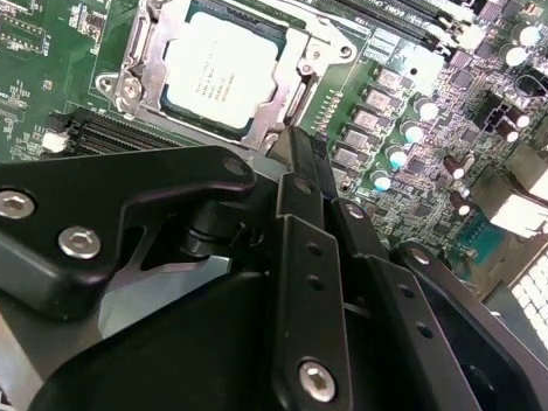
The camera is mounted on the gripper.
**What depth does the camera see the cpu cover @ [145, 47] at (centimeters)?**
19.4 cm

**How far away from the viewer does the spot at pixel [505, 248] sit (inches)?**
9.2 in

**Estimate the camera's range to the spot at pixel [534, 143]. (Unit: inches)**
8.4 in

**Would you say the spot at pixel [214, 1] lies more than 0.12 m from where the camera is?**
yes

